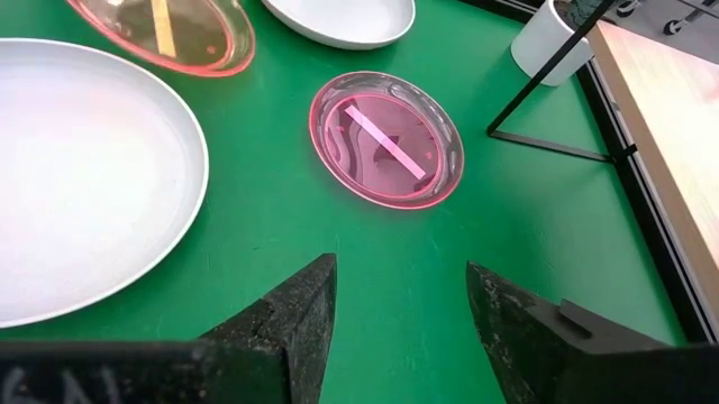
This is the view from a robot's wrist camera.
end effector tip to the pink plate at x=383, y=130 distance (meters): 0.260
